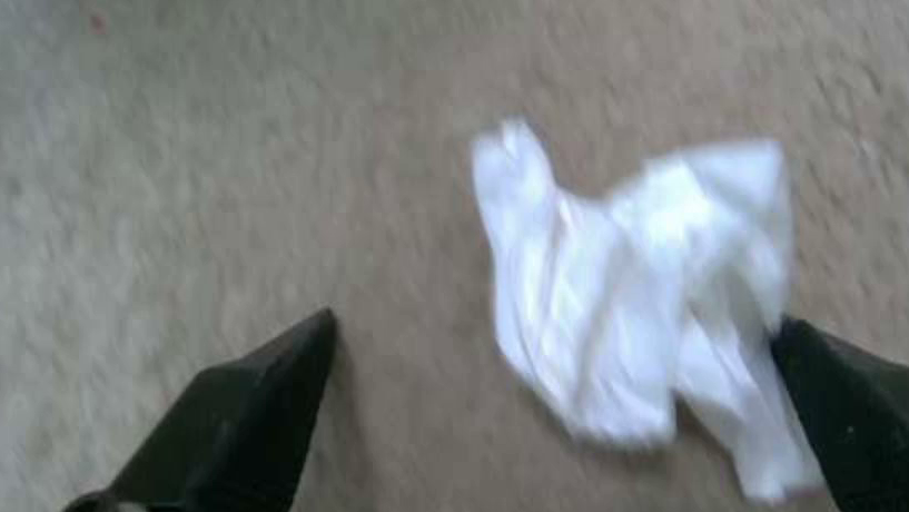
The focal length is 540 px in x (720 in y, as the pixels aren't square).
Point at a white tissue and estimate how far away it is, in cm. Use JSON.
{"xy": [641, 296], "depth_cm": 11.6}
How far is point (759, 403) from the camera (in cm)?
11.6
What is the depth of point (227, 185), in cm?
12.8
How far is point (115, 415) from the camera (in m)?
0.116
